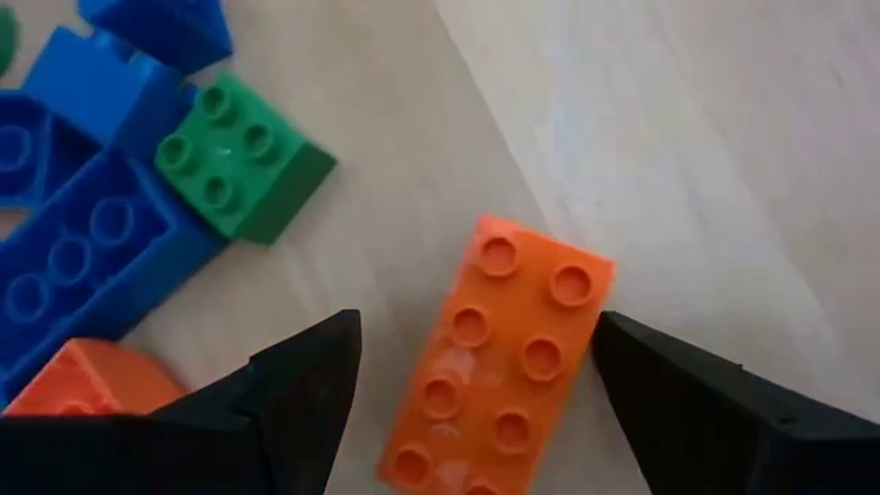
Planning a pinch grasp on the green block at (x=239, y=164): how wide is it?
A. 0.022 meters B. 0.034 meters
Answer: B
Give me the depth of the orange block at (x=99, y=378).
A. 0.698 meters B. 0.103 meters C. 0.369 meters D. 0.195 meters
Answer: B
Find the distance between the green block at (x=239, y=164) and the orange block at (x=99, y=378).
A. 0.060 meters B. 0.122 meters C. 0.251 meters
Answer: A
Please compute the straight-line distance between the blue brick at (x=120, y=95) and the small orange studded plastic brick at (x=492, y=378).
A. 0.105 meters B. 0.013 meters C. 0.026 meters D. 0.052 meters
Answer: A
